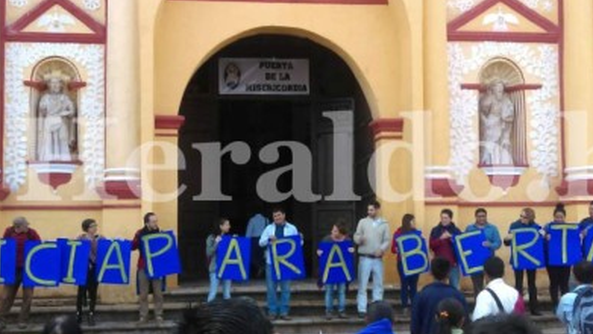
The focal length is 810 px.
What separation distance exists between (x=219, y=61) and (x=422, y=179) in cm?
460

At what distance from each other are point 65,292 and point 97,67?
3.55 metres

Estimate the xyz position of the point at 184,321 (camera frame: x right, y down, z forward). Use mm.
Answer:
(-282, 386, 2024)

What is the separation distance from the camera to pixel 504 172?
13.5 meters

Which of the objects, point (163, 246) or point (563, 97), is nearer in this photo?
point (163, 246)

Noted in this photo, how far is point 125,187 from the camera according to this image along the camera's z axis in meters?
12.4

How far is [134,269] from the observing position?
1219cm

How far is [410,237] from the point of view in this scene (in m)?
11.6

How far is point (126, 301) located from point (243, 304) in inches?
417

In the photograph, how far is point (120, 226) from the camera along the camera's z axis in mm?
12374

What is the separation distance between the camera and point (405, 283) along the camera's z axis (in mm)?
11732

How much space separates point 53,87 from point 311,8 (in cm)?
433

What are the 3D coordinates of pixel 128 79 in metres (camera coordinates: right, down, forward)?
(-2.62, -1.35, 12.63)

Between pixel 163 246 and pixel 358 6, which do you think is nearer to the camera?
pixel 163 246

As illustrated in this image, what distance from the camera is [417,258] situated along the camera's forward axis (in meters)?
11.6

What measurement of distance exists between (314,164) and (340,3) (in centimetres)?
361

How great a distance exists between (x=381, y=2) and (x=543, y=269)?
517 cm

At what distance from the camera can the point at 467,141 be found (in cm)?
1352

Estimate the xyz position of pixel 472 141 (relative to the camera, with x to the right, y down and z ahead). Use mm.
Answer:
(2922, -414, 13540)

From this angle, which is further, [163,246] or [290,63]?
[290,63]

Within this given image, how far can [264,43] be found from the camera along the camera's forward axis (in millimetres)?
16163
